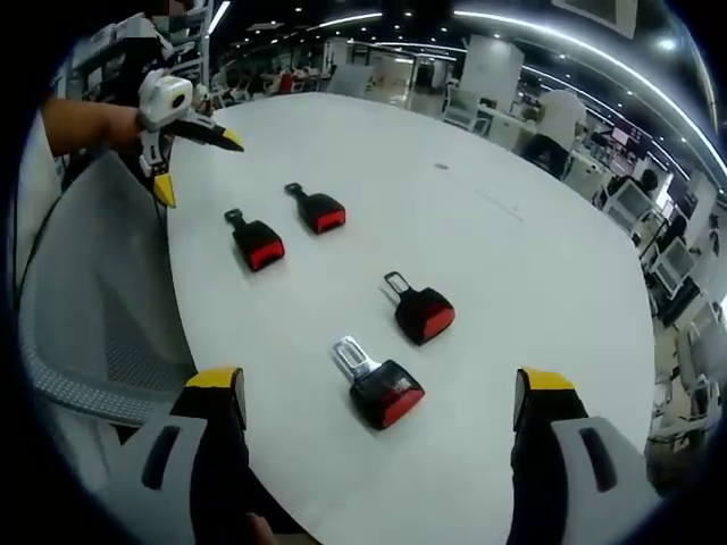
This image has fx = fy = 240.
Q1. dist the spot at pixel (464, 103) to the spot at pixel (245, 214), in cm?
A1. Approximately 285.9 cm.

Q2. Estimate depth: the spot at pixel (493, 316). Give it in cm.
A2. Approximately 28.2 cm.

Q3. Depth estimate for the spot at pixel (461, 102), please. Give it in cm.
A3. Approximately 213.0 cm.

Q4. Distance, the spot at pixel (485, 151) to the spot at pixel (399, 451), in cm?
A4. Approximately 99.0 cm.

